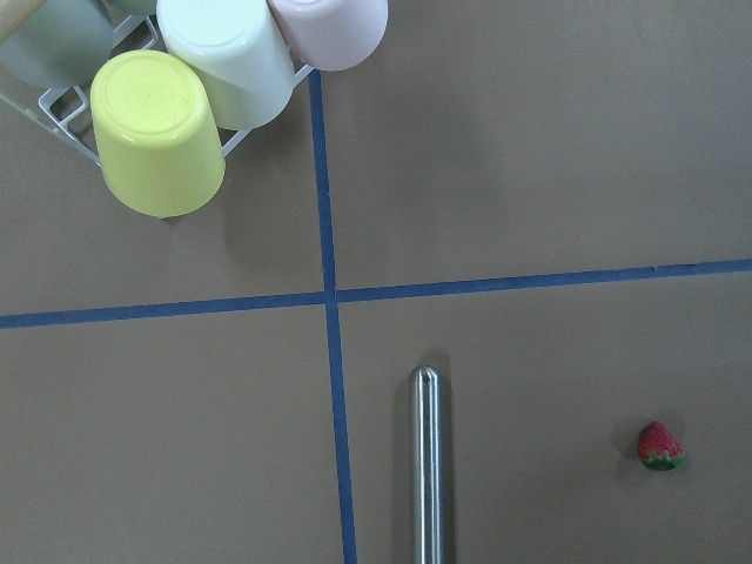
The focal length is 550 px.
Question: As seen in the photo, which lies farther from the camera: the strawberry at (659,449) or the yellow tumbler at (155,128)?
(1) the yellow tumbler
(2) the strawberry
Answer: 2

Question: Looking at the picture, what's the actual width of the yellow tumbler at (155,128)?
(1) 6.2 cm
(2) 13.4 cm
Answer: 1

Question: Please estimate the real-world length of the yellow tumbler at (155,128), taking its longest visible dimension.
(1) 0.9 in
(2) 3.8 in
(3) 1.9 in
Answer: 2

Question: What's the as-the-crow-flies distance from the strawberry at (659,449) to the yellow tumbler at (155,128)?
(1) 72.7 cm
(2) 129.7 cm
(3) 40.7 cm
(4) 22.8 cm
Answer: 3

